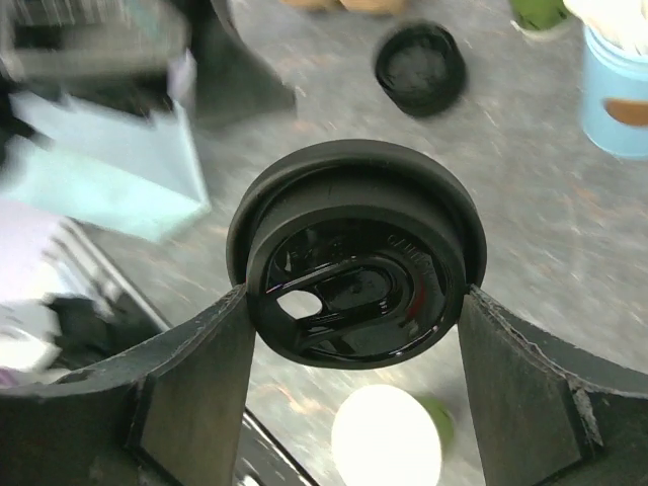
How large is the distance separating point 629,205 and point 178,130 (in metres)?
0.600

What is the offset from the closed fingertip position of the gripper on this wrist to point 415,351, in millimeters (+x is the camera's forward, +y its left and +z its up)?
(5, -21, -22)

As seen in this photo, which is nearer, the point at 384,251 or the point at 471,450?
the point at 384,251

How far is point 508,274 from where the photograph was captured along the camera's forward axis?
42.3 centimetres

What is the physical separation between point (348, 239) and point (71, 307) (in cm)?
53.5

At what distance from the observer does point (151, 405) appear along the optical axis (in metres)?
0.073

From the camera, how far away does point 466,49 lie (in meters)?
0.504

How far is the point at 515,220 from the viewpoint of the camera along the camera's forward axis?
0.431 m

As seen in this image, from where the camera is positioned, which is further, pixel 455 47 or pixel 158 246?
pixel 158 246

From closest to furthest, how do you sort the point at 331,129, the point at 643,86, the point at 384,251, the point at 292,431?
the point at 384,251 < the point at 643,86 < the point at 292,431 < the point at 331,129

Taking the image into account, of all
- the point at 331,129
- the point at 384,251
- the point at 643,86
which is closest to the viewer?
the point at 384,251

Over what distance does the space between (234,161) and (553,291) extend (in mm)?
460

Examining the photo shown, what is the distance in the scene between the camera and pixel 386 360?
0.515ft

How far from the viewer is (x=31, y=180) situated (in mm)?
523

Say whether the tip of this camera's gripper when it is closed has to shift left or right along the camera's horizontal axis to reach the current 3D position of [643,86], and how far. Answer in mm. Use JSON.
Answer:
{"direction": "right", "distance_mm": 216}

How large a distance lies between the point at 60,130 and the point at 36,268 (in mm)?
421

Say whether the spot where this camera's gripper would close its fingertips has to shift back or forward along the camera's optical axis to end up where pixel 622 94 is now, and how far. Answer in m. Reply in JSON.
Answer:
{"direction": "forward", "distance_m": 0.162}

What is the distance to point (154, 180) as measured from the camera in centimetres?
60.1

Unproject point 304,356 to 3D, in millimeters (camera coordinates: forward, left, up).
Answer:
(153, 6, -40)

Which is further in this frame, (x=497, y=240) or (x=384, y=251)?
(x=497, y=240)

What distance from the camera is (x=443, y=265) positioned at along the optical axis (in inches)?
5.18

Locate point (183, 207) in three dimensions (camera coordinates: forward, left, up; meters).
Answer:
(0.647, 0.199, 0.051)

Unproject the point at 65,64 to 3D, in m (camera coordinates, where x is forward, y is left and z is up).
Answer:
(0.196, 0.109, 0.076)

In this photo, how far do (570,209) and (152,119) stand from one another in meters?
0.372

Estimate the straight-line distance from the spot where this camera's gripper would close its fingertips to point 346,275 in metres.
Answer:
0.013

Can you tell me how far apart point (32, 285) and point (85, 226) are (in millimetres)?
155

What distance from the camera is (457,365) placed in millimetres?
429
